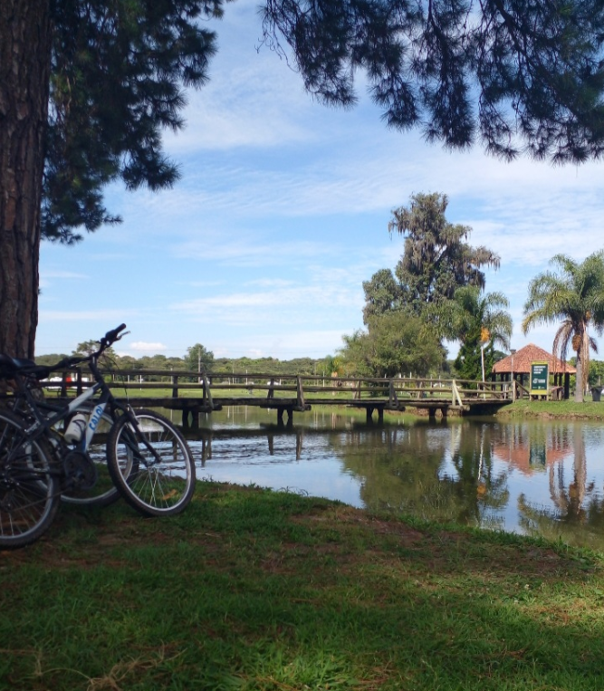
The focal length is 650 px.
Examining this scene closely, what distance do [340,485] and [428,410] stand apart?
65.0 ft

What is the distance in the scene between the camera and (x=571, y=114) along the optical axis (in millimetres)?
7691

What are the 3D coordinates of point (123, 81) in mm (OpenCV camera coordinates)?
(-2270, -3354, 8328)

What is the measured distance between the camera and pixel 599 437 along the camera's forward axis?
1922cm

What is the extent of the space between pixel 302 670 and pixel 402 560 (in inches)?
64.2

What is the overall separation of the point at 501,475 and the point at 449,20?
710 centimetres

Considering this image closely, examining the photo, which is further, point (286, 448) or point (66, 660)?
point (286, 448)

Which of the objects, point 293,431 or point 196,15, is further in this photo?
point 293,431

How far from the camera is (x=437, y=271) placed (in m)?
50.9

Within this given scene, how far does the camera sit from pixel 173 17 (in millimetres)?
7969

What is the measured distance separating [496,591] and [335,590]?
853 mm

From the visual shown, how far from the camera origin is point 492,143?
8.58 meters

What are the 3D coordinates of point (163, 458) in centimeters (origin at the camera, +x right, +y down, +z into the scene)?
(-92, 75, 434)

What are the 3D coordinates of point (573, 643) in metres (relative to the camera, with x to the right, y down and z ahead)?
(1.09, 1.20, 2.64)

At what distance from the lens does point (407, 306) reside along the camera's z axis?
2012 inches

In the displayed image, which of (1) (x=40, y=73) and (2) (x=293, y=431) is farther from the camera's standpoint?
(2) (x=293, y=431)

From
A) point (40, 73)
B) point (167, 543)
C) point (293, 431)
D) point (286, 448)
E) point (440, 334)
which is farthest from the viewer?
point (440, 334)

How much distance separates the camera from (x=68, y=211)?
10.6 meters

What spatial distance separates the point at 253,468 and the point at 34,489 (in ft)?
25.1

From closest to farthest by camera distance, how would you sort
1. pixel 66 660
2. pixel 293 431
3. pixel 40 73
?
1. pixel 66 660
2. pixel 40 73
3. pixel 293 431

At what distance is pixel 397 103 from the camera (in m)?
8.49

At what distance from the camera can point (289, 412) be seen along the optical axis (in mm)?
22703

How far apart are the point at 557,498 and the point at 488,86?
545 cm
